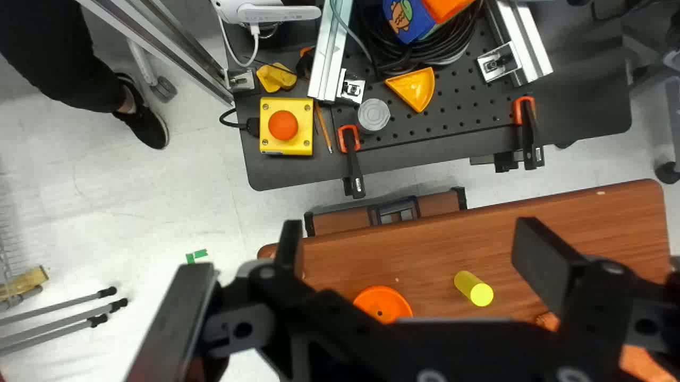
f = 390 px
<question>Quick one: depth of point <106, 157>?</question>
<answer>The depth is 1326 millimetres.</answer>
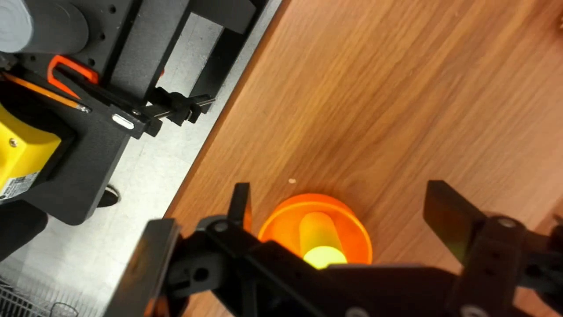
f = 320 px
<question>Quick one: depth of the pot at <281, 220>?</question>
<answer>The depth is 272 millimetres.</answer>
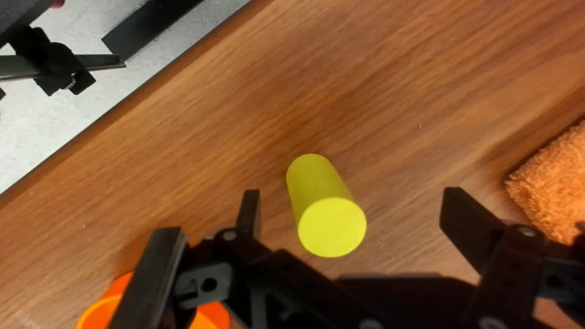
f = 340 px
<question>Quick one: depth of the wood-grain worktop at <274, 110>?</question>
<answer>The depth is 184 millimetres.</answer>
